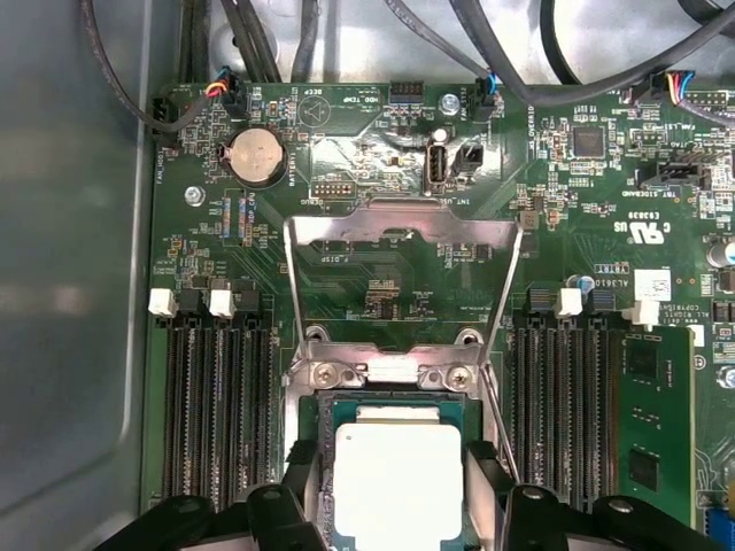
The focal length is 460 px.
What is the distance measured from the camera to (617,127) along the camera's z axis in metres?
0.17

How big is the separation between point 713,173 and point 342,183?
0.14 metres

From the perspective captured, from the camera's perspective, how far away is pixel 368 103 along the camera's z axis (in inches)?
6.72

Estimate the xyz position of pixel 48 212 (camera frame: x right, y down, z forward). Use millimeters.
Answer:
(-84, -18, 120)

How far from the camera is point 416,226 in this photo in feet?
0.54

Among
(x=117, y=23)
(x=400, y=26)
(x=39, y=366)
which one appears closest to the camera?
(x=39, y=366)

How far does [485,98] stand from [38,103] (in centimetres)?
13.2

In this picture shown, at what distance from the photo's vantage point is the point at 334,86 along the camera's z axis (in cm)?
17.2

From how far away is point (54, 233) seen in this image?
0.12 metres

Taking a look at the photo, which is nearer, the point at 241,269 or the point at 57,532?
the point at 57,532

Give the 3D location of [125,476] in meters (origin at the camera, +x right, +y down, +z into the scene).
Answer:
(-0.084, 0.069, 0.158)

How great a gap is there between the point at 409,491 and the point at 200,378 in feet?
0.27

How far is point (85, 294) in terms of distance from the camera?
5.38 inches

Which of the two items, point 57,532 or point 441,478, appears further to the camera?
point 441,478

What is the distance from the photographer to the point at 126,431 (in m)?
0.16

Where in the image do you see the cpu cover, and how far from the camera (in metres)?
(459, 222), 0.163 metres

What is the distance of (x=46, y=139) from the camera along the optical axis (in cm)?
11.9

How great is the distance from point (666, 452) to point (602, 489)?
0.03 m
